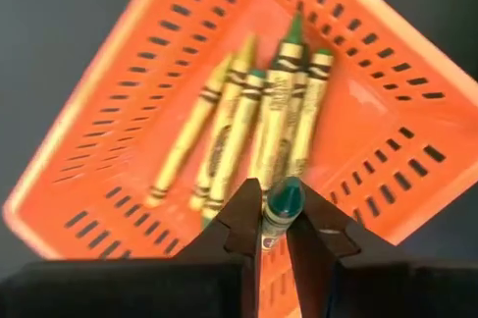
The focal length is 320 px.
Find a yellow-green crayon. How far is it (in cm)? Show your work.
Location: (241, 63)
Edges: (193, 209), (251, 34)
Apparent size = √((251 - 193)² + (209 - 34)²) = 184 px
Real size ≈ 9.3 cm
Distance from the camera = focal length × real size / apparent size = 320 × 9.3 / 184 = 16.2 cm
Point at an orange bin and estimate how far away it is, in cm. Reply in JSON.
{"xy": [416, 132], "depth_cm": 12.4}
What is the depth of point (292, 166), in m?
0.15
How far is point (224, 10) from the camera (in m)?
0.14
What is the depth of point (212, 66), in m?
0.16
